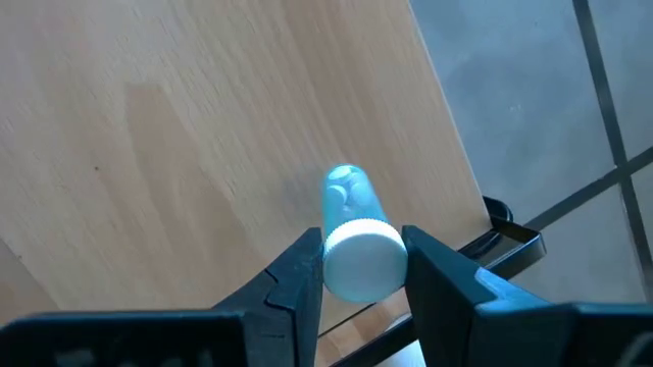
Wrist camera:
* **point-to-point distance the spot at column 392, row 41–the spot at column 267, row 262 (centimeters):** 11.8
* **point-to-point distance the spot at column 553, row 172–the spot at column 559, row 292 (centimeters):** 55.6
* **point-to-point distance the spot at column 35, row 260–the spot at column 510, row 84 (centimeters):** 144.5
* **range to the spot at column 553, row 172 (centimeters):** 137.8
* **farther target (the spot at column 35, row 260, the spot at column 510, row 84):** spot at column 510, row 84
